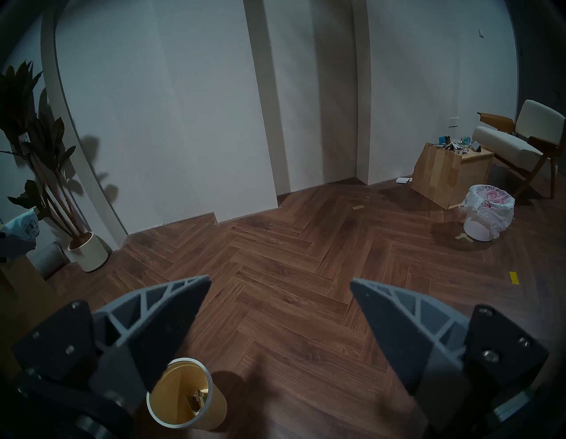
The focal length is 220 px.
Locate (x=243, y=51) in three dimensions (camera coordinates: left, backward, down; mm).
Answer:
(207, -1123, -965)

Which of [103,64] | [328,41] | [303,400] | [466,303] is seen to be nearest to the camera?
[303,400]

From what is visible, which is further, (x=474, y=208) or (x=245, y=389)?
(x=474, y=208)

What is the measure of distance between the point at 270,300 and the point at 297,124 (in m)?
1.273

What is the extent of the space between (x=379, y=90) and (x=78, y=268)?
8.522 ft

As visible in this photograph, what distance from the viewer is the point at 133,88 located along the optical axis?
1.212 m

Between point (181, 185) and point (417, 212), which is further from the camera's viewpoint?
point (181, 185)

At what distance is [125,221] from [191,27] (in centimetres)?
148.0

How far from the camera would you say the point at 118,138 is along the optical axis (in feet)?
4.405

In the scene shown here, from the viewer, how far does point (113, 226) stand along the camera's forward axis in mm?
1532

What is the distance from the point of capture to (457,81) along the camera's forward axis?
1.509 m

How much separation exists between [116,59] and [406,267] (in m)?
2.092

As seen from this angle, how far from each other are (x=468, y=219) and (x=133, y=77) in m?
2.229

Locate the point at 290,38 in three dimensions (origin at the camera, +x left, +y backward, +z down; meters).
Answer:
(-0.070, -1.292, -1.215)

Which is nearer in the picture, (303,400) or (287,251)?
(303,400)

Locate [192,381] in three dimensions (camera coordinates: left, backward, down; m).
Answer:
(0.300, -0.657, 0.553)

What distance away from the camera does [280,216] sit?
5.195 ft

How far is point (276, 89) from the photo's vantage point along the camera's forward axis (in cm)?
144.8

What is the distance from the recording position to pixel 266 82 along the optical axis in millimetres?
1410

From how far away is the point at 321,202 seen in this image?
166.0 centimetres

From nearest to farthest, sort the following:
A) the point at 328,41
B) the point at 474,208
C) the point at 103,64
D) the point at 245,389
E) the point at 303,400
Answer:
the point at 303,400 < the point at 245,389 < the point at 474,208 < the point at 103,64 < the point at 328,41

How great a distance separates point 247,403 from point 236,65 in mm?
1609

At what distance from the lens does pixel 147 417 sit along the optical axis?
0.605 m
